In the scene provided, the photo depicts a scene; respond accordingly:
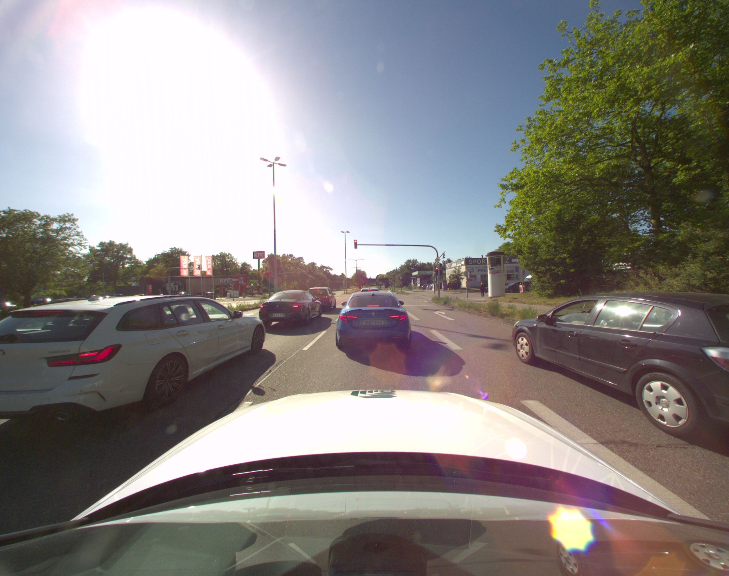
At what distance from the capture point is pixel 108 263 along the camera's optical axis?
74030 millimetres

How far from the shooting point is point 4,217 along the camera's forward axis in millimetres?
21557

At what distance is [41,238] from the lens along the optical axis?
2054cm

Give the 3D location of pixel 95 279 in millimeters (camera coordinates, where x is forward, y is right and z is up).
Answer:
(72575, -73008, 1669)

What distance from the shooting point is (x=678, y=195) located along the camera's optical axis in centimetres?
1191

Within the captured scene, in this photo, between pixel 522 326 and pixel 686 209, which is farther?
pixel 686 209

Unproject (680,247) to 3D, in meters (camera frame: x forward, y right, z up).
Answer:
(10.32, 11.77, 1.46)

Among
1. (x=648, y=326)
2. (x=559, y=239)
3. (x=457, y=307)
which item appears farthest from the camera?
(x=457, y=307)

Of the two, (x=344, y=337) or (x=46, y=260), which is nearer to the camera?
(x=344, y=337)

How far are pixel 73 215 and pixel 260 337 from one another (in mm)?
29156

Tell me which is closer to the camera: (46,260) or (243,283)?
(46,260)

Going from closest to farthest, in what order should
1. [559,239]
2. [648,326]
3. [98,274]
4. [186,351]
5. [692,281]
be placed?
1. [648,326]
2. [186,351]
3. [692,281]
4. [559,239]
5. [98,274]

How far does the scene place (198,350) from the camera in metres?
4.26

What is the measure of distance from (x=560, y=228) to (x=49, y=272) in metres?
36.3

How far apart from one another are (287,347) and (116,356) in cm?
427

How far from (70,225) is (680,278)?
39.8 m

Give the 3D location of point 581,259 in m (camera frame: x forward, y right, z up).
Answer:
(14.33, 11.12, 1.38)

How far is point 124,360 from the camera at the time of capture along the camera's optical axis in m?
3.06

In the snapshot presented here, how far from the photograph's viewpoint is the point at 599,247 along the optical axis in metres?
14.8

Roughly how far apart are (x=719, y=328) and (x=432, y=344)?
5088mm

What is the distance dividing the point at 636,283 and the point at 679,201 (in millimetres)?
3814

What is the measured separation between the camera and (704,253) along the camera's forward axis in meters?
9.34

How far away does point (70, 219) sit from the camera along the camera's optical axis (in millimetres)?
23442
